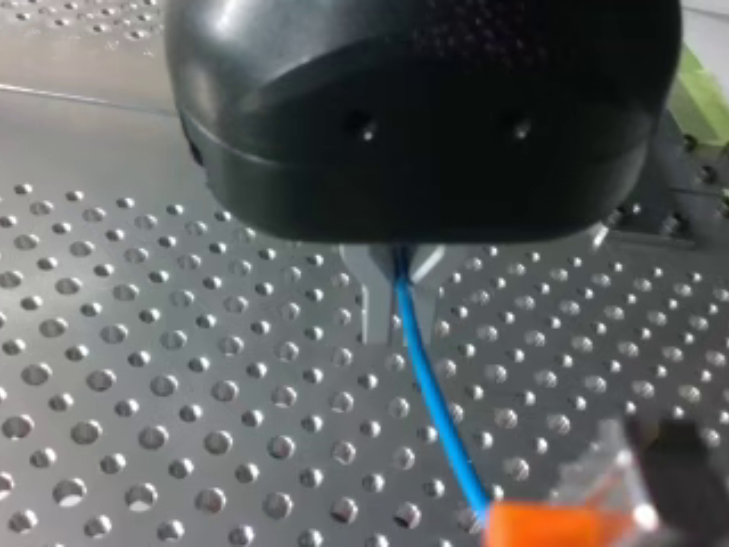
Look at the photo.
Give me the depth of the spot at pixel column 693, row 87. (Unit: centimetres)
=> It's roughly 47.8 cm from the lens.
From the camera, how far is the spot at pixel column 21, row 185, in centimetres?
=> Approximately 28.3 cm.
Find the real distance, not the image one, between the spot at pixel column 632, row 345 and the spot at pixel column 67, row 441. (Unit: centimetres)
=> approx 21.8 cm
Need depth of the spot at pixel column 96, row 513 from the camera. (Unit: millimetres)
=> I'd say 195 mm.
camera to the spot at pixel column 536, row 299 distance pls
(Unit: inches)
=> I'd estimate 11.7 in.
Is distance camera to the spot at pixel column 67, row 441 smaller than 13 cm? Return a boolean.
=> false
